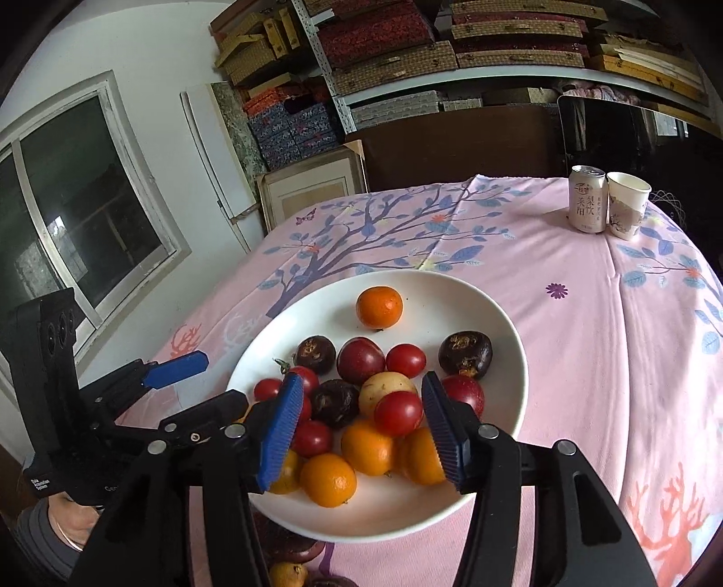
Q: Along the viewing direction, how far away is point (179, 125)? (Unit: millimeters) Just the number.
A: 957
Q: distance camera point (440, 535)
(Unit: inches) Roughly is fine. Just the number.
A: 5
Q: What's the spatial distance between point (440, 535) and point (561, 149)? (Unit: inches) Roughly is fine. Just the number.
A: 48
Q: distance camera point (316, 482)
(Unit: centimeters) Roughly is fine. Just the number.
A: 15
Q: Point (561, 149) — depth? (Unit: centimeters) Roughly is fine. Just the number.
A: 74
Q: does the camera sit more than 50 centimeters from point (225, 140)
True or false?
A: true
